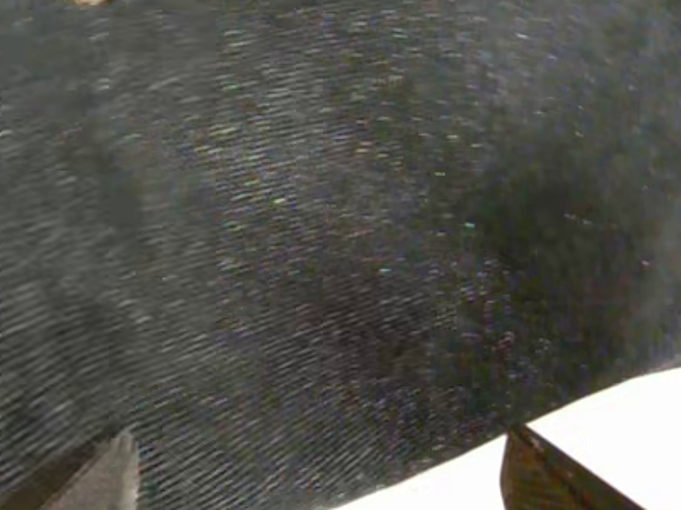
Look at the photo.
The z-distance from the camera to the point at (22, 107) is 21 cm.
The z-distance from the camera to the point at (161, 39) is 23 cm.
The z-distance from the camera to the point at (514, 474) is 9 cm.
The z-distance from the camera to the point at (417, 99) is 27 cm.
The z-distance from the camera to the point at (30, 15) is 21 cm.
